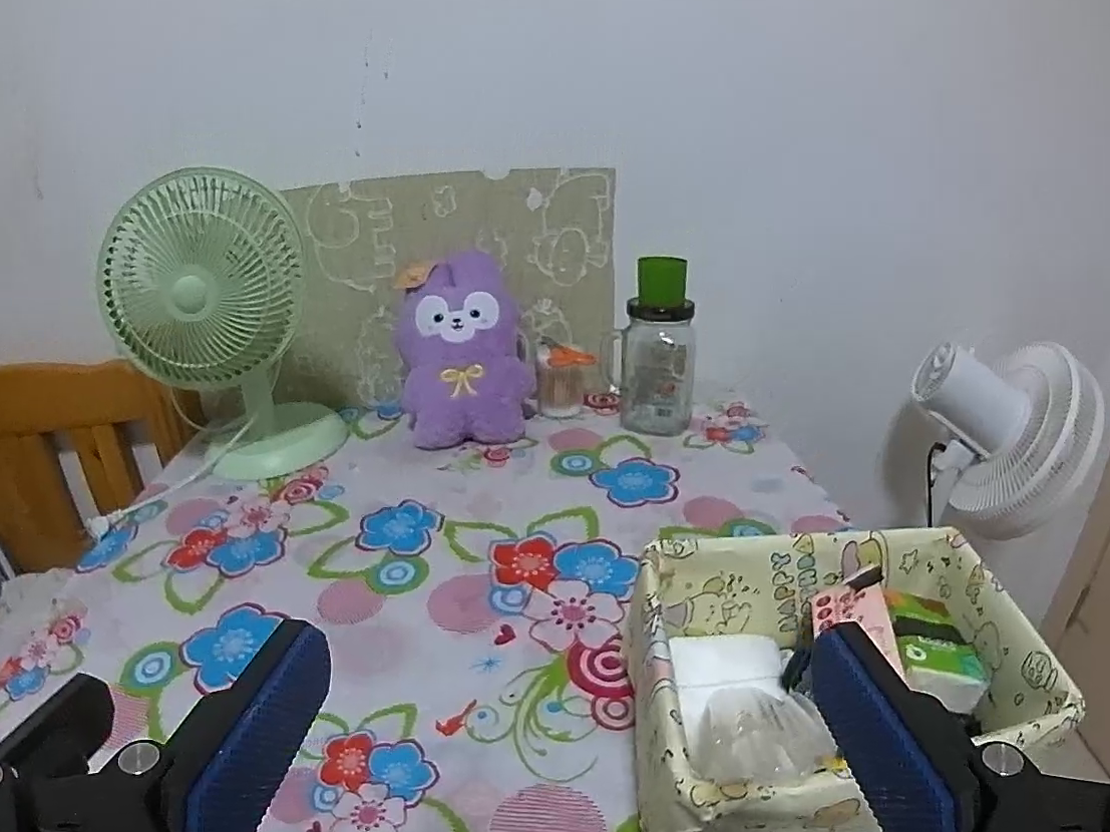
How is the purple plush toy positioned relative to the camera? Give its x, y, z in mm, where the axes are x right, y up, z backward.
(-100, 71, -627)
